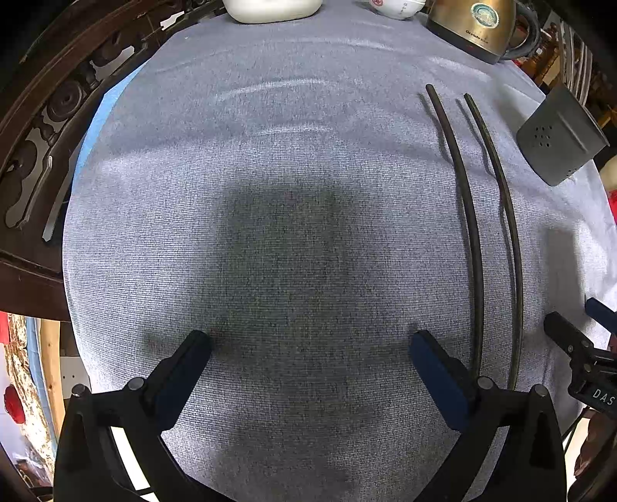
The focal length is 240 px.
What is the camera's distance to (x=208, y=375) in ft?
0.28

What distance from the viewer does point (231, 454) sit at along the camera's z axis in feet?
0.25

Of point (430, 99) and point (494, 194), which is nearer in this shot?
point (494, 194)

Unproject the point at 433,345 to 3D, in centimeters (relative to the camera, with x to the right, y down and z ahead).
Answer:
(4.8, 3.1, 7.8)

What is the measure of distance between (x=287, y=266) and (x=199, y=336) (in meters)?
0.05

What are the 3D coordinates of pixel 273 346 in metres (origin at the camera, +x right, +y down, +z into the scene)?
(-0.014, 0.032, 0.090)

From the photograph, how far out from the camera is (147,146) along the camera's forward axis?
116 mm

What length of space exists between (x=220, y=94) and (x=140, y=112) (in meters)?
0.08

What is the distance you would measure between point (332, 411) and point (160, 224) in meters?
0.12

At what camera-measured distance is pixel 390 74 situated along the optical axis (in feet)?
0.43

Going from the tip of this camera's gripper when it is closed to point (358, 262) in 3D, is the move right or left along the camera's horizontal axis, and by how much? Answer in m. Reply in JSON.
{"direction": "right", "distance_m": 0.021}

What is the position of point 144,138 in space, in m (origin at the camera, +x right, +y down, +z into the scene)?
(-0.114, -0.089, 0.118)

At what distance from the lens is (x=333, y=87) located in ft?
0.41

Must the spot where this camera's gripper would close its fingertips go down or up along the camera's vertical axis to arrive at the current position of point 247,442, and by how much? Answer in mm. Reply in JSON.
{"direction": "down", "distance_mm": 42}

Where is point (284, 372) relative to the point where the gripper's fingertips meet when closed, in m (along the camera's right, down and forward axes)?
(-0.009, 0.008, -0.043)

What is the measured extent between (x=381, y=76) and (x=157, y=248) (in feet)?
0.62

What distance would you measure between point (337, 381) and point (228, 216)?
0.281 feet

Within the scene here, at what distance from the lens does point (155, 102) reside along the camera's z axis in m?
0.13

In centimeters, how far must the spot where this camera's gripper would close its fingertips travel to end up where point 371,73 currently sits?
18.6

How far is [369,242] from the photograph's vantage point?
0.10 meters

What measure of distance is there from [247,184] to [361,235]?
5.9cm

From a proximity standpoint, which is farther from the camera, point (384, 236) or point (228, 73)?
point (228, 73)

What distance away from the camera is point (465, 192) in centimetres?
10.4

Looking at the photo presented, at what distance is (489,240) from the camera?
10.0 cm

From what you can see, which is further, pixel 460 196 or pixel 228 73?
pixel 228 73
